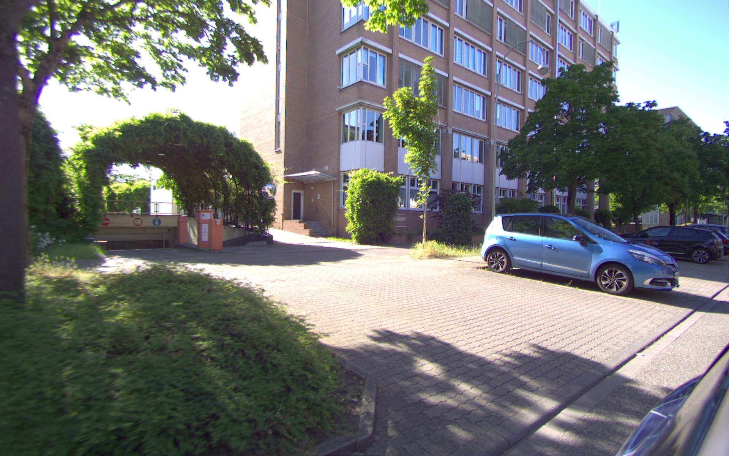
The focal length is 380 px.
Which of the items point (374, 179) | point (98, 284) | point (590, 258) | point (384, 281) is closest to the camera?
point (98, 284)

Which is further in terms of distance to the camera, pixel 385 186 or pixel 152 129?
pixel 385 186

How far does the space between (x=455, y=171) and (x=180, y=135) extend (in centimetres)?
1860

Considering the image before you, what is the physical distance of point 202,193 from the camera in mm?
24675

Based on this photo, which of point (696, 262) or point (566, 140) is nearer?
point (696, 262)

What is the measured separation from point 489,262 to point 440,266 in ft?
5.57

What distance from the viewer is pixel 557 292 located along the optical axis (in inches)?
297

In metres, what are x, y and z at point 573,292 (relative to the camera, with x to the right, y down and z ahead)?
(4.28, 1.32, 7.54)

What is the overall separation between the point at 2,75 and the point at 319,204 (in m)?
21.8

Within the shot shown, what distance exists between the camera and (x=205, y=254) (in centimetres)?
1088

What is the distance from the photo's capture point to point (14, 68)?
277 cm

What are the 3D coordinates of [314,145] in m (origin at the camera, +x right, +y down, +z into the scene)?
(-2.95, -4.97, 24.91)

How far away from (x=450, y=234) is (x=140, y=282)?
16498 mm

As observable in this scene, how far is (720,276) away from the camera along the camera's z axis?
11073mm

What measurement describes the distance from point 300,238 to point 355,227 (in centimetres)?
391

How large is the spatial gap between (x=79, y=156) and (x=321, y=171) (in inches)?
450

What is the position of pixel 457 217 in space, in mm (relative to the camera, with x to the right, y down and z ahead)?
(4841, -269, 18656)

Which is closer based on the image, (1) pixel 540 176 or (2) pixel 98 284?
(2) pixel 98 284

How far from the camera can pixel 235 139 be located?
1693cm

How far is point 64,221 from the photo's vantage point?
14.2 metres

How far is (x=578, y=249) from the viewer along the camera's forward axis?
8542mm

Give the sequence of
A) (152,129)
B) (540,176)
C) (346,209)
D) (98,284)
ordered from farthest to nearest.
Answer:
(540,176) > (346,209) > (152,129) > (98,284)

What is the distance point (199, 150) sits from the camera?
1995cm
